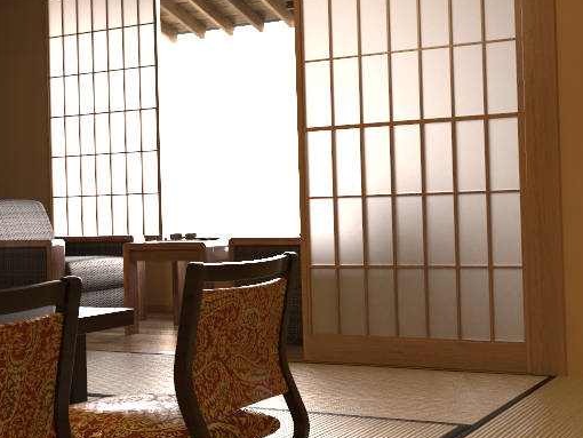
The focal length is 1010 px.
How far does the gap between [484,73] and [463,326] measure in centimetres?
323

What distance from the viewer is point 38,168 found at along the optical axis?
23.8 feet

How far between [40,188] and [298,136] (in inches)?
134

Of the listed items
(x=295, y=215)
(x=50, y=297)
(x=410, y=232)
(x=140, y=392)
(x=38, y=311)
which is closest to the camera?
(x=50, y=297)

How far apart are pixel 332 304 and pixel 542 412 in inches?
138

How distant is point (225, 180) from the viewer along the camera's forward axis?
44.8 feet

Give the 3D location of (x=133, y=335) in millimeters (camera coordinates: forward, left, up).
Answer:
(5459, 856, -630)

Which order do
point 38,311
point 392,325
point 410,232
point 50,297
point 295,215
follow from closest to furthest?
point 50,297 → point 38,311 → point 392,325 → point 410,232 → point 295,215

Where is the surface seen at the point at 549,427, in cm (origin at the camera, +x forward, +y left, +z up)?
(300, -75, -61)

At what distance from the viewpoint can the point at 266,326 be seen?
254cm

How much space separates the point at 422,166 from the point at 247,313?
6.18ft

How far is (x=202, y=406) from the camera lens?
2.29 m

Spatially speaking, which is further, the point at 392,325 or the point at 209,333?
the point at 392,325

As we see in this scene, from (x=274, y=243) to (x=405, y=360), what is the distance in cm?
97

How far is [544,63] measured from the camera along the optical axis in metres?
3.87

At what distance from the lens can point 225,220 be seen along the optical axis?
538 inches

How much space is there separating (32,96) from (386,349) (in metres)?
4.07

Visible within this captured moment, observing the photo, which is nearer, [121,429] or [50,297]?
[50,297]

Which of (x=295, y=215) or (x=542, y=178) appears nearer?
(x=542, y=178)

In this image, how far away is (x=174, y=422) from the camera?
246 cm

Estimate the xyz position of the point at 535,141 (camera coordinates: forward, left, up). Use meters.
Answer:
(3.90, -0.93, 0.30)

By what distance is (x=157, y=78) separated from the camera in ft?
22.1

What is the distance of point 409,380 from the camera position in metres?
3.86
